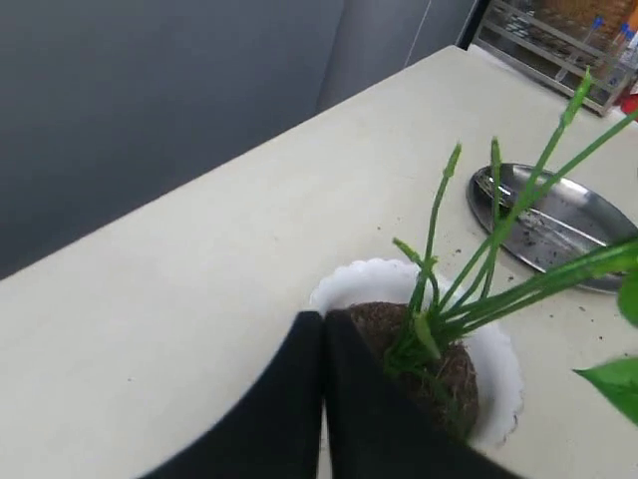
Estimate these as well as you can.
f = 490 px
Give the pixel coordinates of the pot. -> (x=498, y=369)
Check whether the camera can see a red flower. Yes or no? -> no
